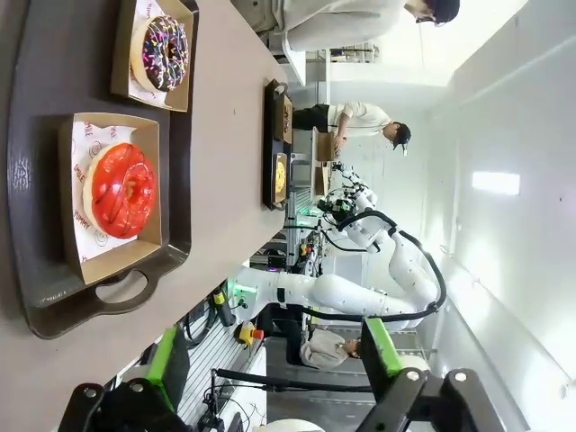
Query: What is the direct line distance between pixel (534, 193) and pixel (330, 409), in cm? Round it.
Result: 333 centimetres
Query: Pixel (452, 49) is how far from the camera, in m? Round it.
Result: 3.59 metres
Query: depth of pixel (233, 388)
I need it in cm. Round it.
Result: 102 centimetres
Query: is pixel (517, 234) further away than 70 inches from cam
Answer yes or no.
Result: yes
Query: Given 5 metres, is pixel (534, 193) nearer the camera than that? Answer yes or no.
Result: yes
